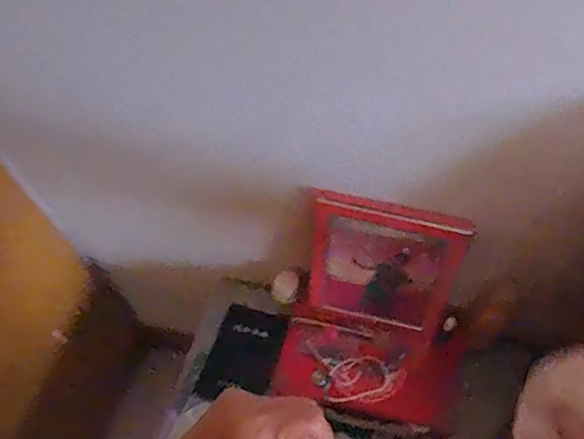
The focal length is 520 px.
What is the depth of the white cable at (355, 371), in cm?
72.3
